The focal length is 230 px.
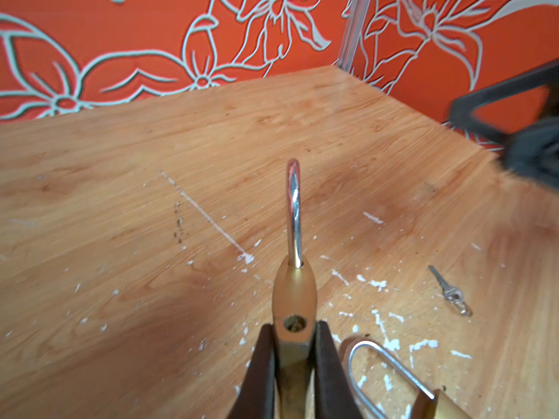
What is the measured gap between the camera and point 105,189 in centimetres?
29.4

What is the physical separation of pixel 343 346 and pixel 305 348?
166 mm

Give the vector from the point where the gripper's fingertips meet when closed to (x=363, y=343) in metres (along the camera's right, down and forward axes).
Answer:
(0.071, 0.064, 0.114)

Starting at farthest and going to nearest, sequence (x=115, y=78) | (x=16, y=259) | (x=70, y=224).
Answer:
(x=115, y=78), (x=70, y=224), (x=16, y=259)

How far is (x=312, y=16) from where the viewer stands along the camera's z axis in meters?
0.573

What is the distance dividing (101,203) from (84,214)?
0.019 metres

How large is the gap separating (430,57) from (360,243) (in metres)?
0.552

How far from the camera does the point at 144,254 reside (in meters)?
0.248

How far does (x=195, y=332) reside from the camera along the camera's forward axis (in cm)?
20.9

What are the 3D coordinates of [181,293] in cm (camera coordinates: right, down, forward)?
(-9.0, 7.3, 22.8)

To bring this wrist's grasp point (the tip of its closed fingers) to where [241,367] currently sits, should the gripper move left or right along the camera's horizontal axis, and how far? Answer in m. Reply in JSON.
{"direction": "left", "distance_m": 0.034}

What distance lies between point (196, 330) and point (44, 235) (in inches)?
7.26

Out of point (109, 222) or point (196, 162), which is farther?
point (196, 162)

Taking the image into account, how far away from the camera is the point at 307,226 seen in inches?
11.52

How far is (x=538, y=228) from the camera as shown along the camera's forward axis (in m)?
0.335

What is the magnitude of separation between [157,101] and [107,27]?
0.112 m

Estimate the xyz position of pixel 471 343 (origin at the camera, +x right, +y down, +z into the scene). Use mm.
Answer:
(188, 122, 223)

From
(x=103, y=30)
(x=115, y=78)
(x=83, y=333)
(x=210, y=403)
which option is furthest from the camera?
(x=115, y=78)

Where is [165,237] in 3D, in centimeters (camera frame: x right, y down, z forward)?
(-12.3, 2.8, 26.2)

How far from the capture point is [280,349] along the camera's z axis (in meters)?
0.073

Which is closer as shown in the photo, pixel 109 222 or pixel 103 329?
pixel 103 329

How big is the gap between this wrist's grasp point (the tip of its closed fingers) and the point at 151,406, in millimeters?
150

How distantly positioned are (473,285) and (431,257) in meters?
0.050

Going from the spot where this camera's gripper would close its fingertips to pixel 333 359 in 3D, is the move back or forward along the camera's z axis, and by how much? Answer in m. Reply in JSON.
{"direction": "back", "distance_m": 0.027}

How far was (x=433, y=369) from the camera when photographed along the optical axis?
20.6 cm

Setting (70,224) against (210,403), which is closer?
(210,403)

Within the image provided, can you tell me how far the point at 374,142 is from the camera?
434 millimetres
